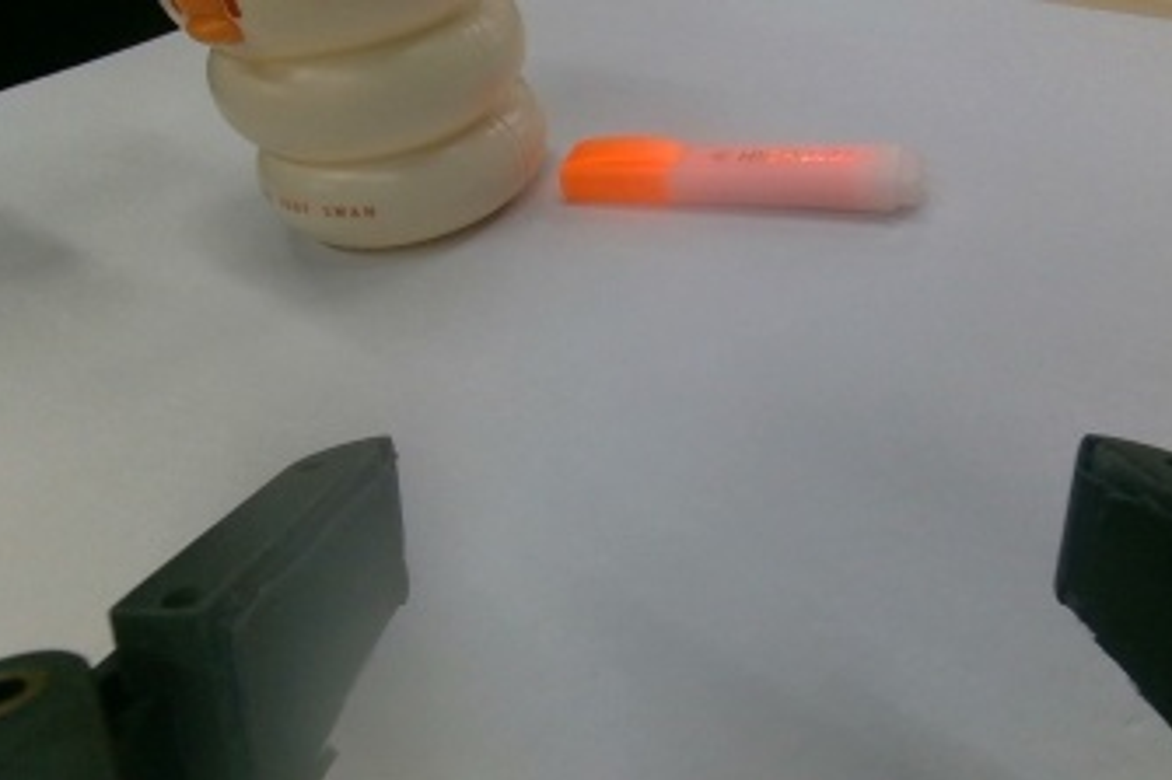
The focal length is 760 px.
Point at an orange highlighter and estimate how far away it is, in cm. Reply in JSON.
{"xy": [620, 169], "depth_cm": 25.7}
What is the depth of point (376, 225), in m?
0.243
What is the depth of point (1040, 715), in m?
0.131
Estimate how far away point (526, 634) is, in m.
0.153
